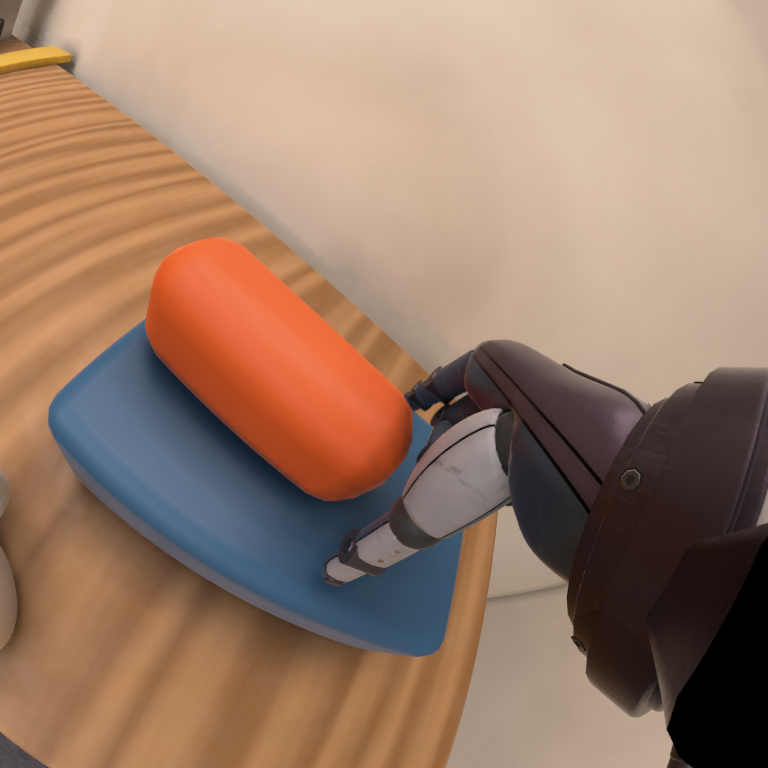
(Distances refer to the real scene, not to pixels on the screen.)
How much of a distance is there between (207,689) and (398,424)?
203 millimetres

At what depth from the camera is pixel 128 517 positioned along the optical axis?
0.375 feet

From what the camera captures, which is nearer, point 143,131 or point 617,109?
point 617,109

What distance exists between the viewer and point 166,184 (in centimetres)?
29.5

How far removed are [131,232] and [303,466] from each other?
310 mm

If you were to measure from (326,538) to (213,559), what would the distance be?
5.3 cm

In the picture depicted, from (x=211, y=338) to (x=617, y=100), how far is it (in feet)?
1.499

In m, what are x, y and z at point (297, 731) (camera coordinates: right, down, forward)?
(-0.058, 0.234, 0.127)

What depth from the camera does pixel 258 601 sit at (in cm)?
13.0

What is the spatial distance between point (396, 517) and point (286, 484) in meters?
0.071

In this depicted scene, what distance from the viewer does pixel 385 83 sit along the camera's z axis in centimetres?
27.6

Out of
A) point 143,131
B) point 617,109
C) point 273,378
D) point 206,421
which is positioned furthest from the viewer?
point 143,131

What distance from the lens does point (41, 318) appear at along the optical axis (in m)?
0.149

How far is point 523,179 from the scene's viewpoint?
30.8cm

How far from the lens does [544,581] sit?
855 mm

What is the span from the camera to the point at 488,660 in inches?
31.99

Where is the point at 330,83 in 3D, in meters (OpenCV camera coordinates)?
(-0.067, -0.376, 0.287)

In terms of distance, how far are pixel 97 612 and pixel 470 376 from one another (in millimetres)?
232

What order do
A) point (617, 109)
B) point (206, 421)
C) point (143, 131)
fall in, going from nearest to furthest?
point (206, 421) < point (617, 109) < point (143, 131)

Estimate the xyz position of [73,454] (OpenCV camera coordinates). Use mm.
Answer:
(-126, 29, 89)

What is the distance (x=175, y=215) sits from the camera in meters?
0.285

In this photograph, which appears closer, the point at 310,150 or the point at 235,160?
the point at 310,150
